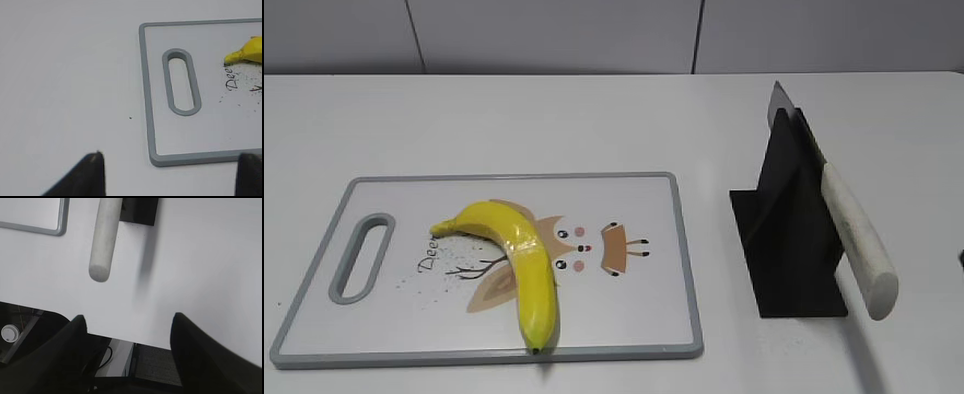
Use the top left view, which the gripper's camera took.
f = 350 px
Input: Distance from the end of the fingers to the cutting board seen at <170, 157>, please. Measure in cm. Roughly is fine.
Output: 26 cm
